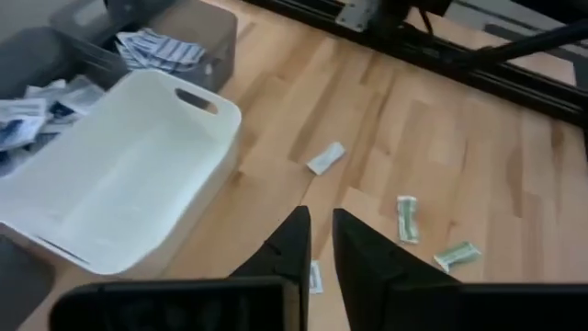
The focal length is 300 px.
Check if the spot at <269, 100> is closer to camera than the spot at <407, 49>.
1. Yes 2. No
1
Depth order question: does the spot at <72, 17> come after the spot at <38, 169> going away from the camera?
1. No 2. Yes
2
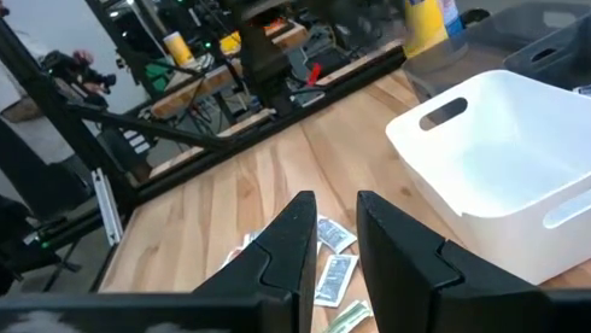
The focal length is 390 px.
Check if the spot at <475, 233> is closer to camera than the spot at <579, 171>.
1. No 2. Yes
2
Depth order question: does the spot at <126, 130> come after the spot at <431, 75> going away from the camera?
1. No 2. Yes
2
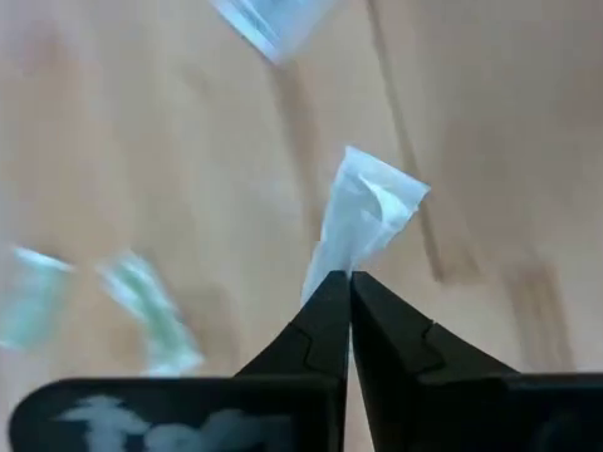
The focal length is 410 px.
Check if the spot at <142, 251> is closer to camera than the spot at <596, 191>.
1. No 2. Yes
1
Depth order question: does the spot at <459, 136> come after the spot at <228, 358> going away from the camera?
1. No 2. Yes
1
